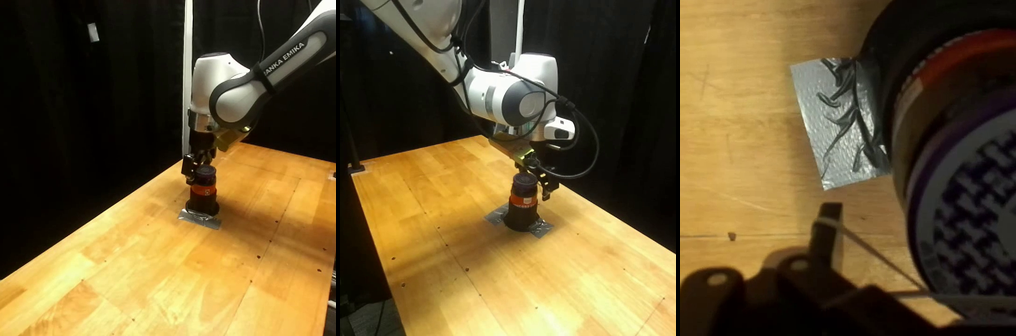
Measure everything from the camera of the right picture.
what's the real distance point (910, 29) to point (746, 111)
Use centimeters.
Close to 9.7 centimeters.
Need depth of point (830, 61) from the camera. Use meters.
I'd say 0.228 meters.
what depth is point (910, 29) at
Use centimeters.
Approximately 19.8 centimeters.
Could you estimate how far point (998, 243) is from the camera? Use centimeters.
The camera is 10.8 centimeters from point (998, 243).
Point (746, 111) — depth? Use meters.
Approximately 0.243 meters.
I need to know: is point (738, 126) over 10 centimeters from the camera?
yes
